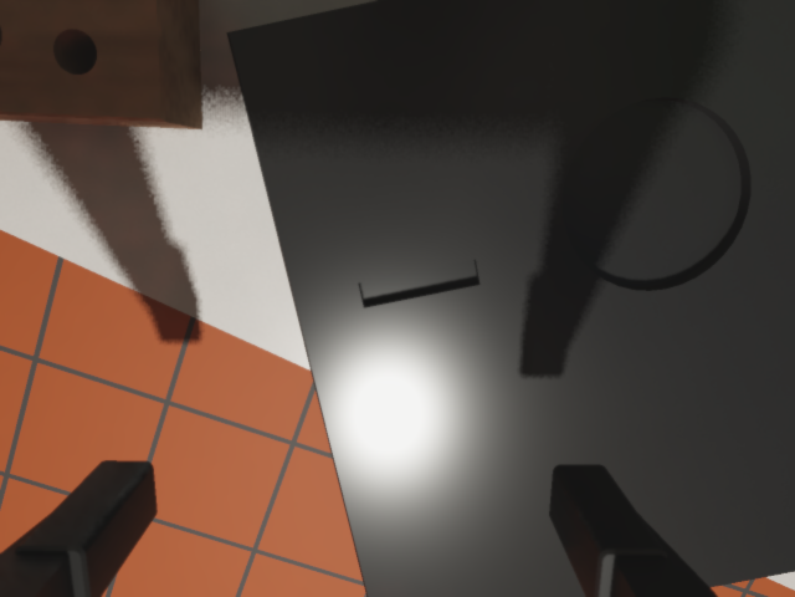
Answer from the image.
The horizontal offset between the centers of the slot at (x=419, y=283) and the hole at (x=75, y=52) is 8 cm.
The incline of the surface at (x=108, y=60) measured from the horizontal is 0 deg.
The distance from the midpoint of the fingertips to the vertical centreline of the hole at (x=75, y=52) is 9 cm.
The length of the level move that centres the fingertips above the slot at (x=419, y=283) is 4 cm.
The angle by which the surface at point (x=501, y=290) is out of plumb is 90 deg.
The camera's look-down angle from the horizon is 77 deg.
